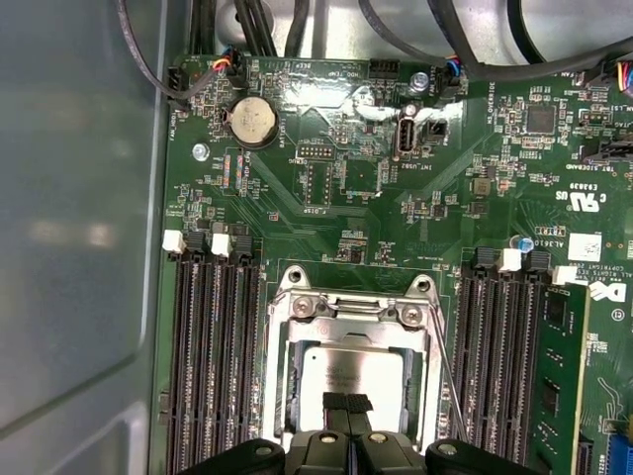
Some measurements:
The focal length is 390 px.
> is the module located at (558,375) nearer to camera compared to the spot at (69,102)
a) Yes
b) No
b)
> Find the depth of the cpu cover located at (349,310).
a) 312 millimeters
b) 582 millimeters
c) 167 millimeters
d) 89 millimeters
c)
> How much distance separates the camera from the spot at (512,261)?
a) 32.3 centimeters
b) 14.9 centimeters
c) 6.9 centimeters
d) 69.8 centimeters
b)
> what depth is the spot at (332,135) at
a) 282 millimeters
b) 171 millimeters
b)
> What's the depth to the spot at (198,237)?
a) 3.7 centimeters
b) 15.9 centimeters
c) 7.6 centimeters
b)
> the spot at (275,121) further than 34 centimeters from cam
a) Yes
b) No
b)
